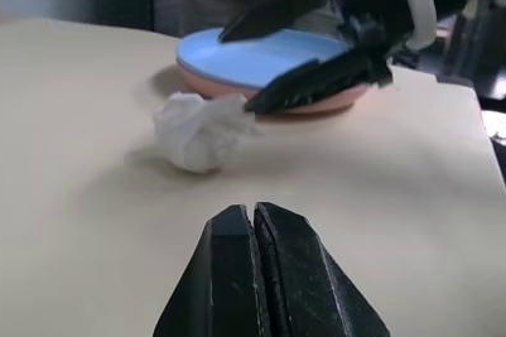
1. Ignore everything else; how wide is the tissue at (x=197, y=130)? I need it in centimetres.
Approximately 5.7 centimetres.
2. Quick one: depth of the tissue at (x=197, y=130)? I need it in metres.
Approximately 0.303 metres.
